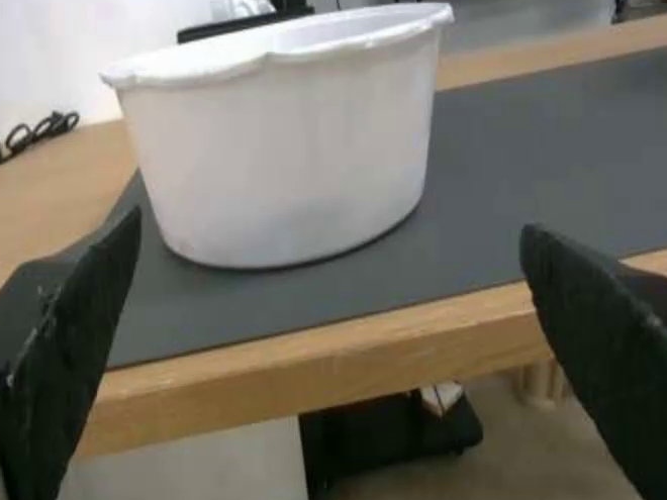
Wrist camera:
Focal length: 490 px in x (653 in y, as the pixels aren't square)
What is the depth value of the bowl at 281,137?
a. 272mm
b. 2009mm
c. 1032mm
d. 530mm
a.
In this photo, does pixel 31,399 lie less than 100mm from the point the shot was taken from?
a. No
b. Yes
b.
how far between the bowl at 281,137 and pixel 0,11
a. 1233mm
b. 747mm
b.
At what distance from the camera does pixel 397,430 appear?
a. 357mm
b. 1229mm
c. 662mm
b.
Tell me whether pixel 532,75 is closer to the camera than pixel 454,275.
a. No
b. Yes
a.
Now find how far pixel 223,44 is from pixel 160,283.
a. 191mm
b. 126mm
a.
